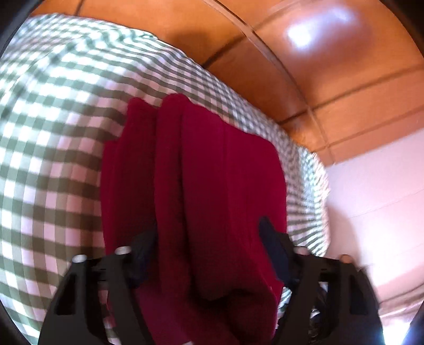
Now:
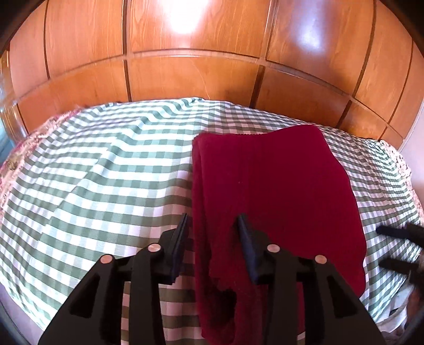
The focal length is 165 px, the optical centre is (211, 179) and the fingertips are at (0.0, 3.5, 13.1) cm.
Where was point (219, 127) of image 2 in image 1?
[155, 80]
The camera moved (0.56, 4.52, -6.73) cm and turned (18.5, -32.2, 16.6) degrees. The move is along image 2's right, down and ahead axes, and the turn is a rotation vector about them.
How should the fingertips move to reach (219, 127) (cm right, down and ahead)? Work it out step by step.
Match in image 1: (155, 80)
Lens distortion: too large to triangulate
Depth by eye ≈ 32.5 cm
Right of the camera ≈ 1.5 cm
Down from the camera ≈ -10.5 cm
From the fingertips = (right, down, depth) - fingertips = (1.5, -10.5, 32.5) - (0.0, 3.5, 13.1) = (1.5, -14.0, 19.4) cm
Is that point where the fingertips would close? no
